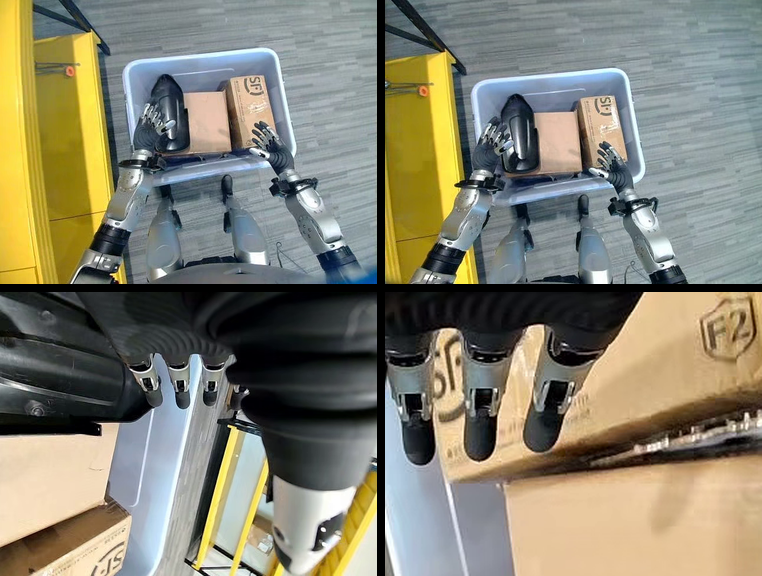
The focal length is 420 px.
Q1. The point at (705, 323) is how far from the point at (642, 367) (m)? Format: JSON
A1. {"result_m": 0.036}

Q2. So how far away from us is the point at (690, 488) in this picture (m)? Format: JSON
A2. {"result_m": 0.299}

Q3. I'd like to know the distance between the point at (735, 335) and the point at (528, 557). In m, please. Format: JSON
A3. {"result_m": 0.243}

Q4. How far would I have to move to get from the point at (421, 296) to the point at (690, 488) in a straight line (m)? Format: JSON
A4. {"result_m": 0.255}

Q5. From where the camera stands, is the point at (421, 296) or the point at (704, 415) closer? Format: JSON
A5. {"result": "point at (421, 296)"}

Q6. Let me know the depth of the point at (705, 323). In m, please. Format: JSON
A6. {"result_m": 0.259}

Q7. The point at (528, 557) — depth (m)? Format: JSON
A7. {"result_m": 0.393}

